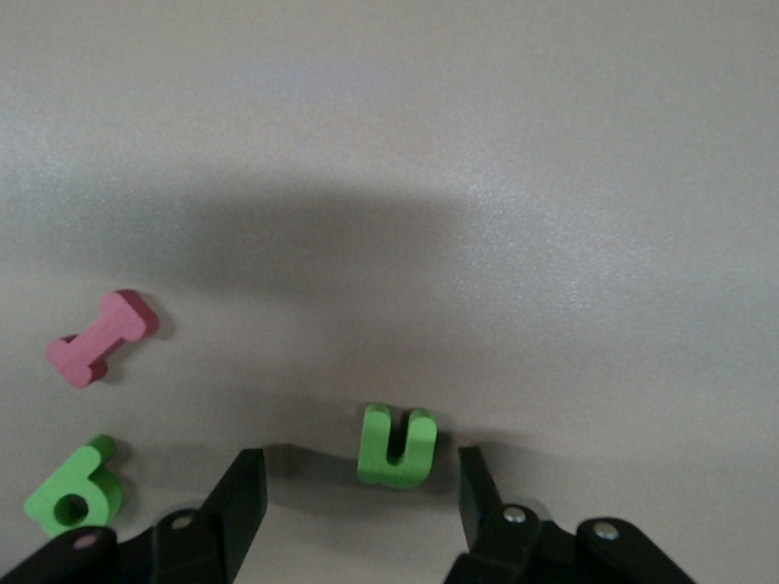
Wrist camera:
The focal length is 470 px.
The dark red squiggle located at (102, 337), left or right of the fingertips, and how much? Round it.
My estimate is 8 cm left.
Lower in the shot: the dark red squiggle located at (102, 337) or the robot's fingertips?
The robot's fingertips are lower in the shot.
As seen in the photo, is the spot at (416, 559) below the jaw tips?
Yes.
